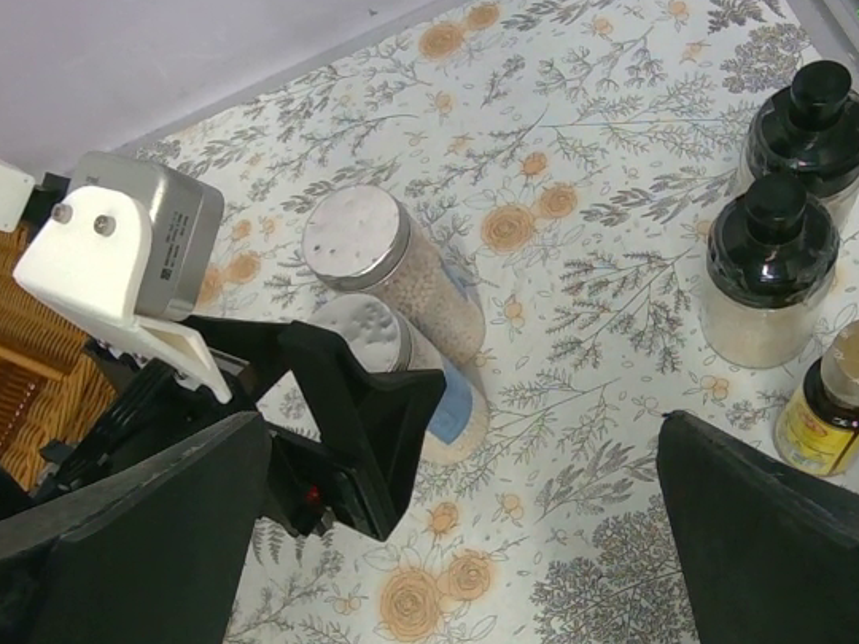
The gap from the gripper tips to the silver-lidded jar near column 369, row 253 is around 0.210 m.
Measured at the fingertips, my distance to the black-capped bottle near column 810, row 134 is 0.278 m.
